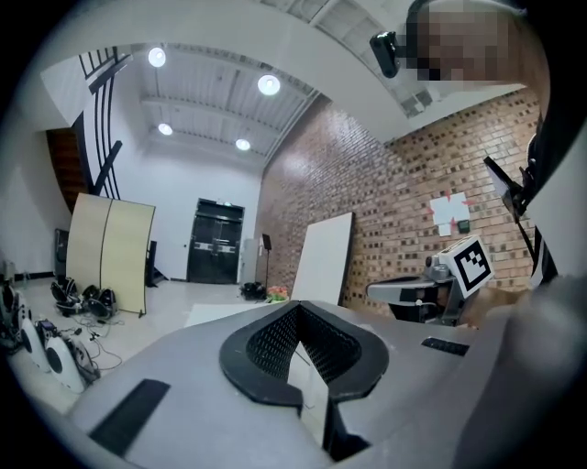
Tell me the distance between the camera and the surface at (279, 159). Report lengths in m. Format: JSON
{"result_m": 4.50}
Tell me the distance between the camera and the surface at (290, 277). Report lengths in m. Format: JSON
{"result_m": 2.69}
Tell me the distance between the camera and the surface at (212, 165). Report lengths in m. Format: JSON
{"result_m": 5.08}
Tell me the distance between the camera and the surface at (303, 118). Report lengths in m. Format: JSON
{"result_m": 3.39}
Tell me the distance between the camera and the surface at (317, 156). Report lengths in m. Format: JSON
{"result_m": 2.49}
